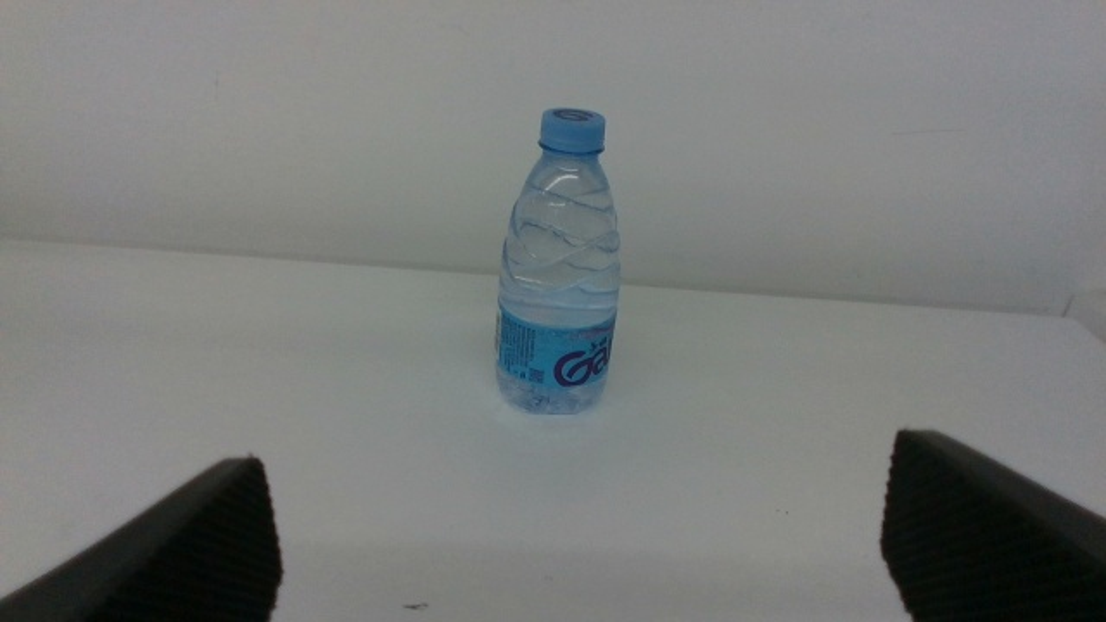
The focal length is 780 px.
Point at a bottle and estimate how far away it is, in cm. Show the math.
Pixel: (559, 270)
Opposite edges: (548, 413), (574, 110)
Apparent span = √((574 − 548)² + (413 − 110)²) = 304 px
True span ≈ 15.9 cm
Distance from the camera = focal length × true span / apparent span = 780 × 15.9 / 304 = 40.8 cm
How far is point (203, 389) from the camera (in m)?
0.441
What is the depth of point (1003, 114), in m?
0.592
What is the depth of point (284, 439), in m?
0.409
